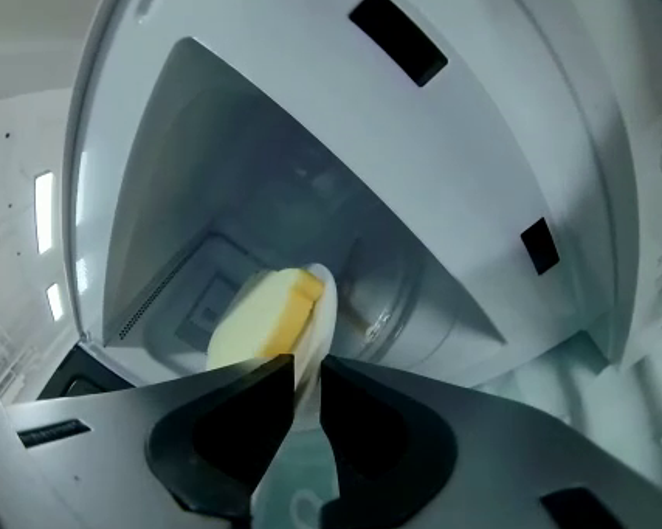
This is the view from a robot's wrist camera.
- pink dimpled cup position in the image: not in this picture
